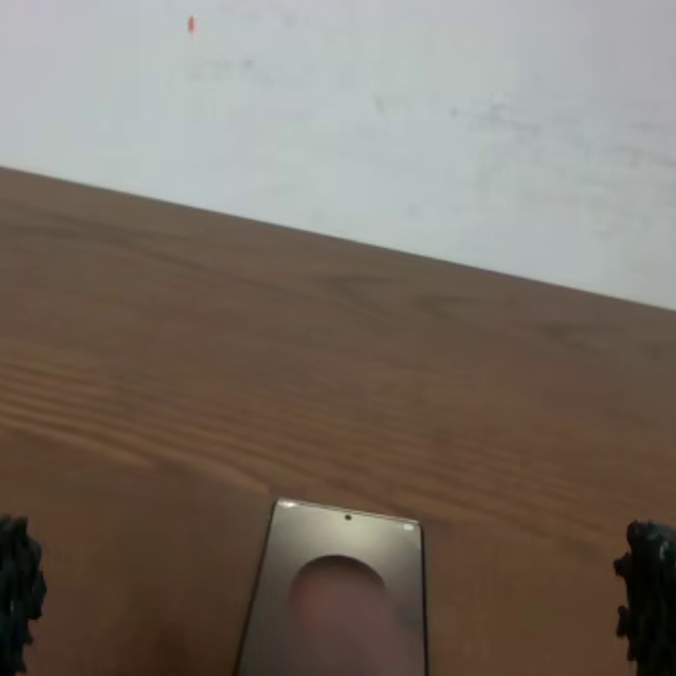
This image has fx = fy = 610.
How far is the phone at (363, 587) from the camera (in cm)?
28.9
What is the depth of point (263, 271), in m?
0.53
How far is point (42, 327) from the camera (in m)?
0.40
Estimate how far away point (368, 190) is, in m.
0.60
